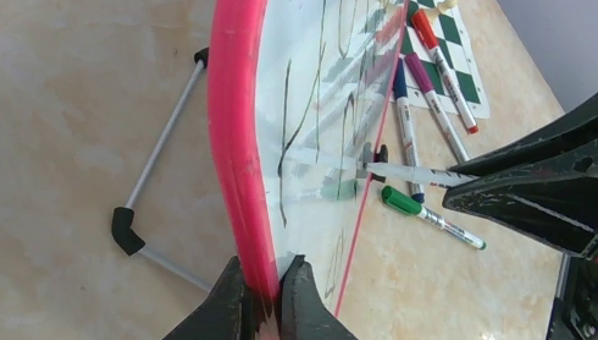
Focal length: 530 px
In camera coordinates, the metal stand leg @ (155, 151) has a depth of 30.5 centimetres.
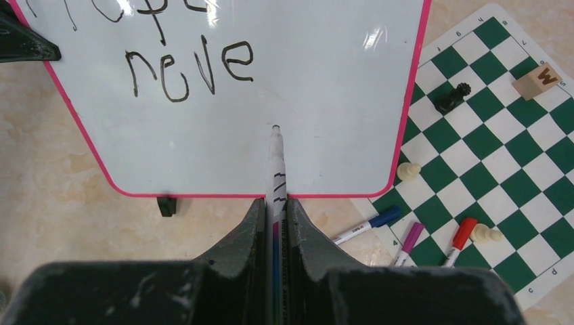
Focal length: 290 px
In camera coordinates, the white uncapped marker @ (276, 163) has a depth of 15.3 centimetres.
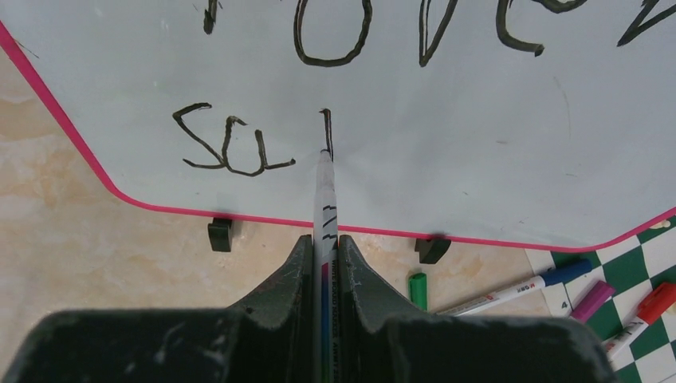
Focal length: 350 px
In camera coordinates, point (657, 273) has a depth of 30.3 centimetres.
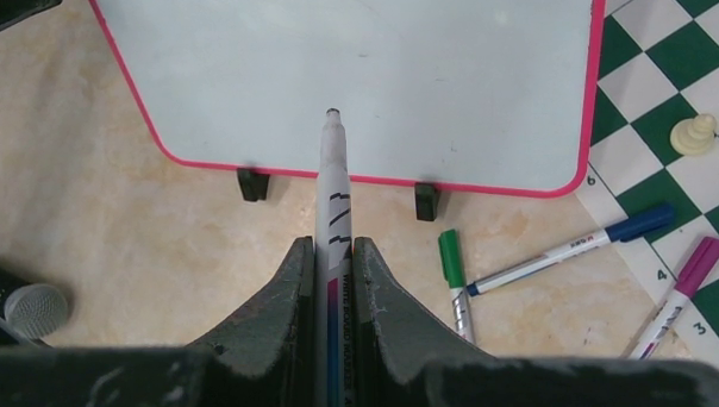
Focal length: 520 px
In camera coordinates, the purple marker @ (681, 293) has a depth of 32.1 centimetres.
